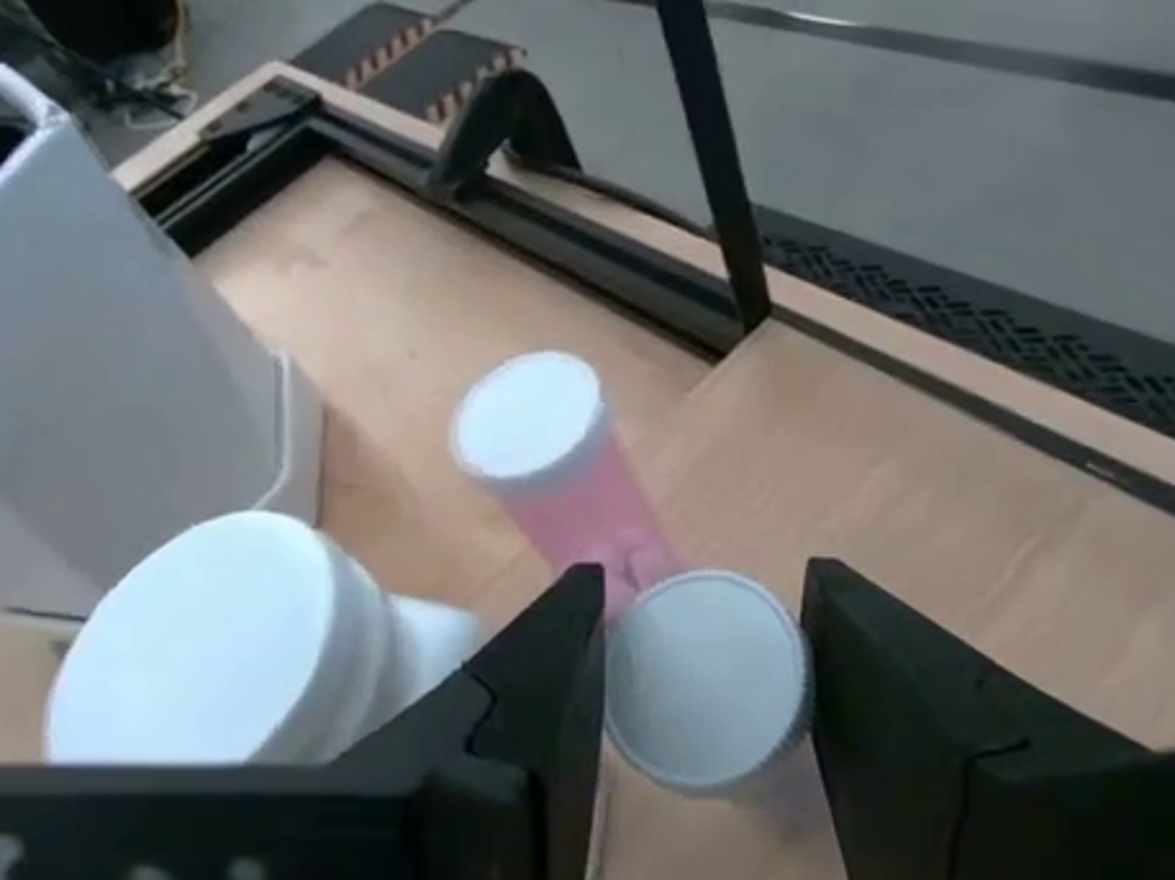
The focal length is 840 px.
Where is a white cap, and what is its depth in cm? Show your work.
Position in the image: (704, 642)
Edges: (708, 570), (708, 794)
Span in the image = 794 - 570 = 224 px
Real span ~ 2.7 cm
Depth = focal length * real span / span in the image = 840 * 2.7 / 224 = 10.1 cm
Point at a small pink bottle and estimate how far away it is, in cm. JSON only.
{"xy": [534, 440], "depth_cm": 13.4}
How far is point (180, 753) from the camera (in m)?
0.090
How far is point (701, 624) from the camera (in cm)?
10.4
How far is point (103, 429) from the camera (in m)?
0.225
